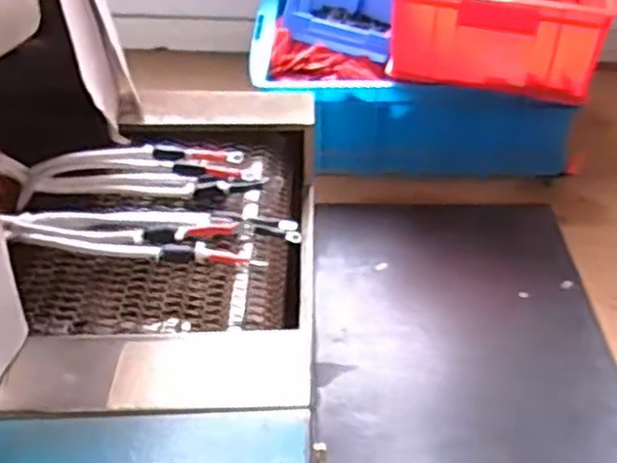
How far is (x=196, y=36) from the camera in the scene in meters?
1.393

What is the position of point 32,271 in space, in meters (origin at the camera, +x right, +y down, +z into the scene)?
(-0.249, 0.035, 0.646)

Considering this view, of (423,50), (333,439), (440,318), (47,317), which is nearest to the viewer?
(47,317)

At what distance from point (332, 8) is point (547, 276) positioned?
0.615 metres

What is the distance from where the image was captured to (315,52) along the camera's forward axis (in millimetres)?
1064

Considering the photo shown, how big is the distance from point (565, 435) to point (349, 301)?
30.9cm

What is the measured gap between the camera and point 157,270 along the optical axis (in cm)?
64.6

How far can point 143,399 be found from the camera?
0.509m

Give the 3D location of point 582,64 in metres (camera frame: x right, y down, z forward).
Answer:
(0.375, -0.229, 0.894)

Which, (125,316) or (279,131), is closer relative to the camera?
(125,316)

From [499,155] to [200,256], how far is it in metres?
0.618

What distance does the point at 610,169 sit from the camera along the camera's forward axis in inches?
42.76

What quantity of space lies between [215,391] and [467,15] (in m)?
0.628

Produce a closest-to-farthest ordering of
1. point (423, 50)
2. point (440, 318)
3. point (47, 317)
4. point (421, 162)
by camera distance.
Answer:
point (47, 317) < point (440, 318) < point (423, 50) < point (421, 162)

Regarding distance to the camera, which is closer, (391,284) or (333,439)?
(333,439)

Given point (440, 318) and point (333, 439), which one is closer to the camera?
point (333, 439)

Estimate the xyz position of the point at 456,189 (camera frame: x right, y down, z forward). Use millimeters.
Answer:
(234, -66, 1054)

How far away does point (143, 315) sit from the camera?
606 millimetres

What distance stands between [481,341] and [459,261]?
0.148 m

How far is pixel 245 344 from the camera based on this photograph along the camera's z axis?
0.543 m

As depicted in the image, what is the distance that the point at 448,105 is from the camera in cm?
101.4

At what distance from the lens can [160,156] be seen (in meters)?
0.685

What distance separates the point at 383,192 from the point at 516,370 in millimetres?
359
